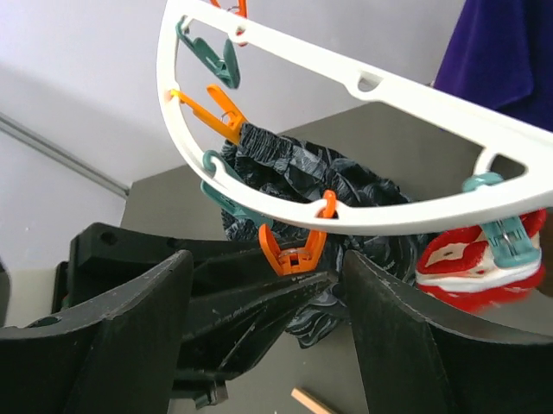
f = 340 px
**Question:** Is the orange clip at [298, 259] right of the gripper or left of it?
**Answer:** right

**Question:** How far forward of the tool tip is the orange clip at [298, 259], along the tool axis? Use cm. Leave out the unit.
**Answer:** 2.0

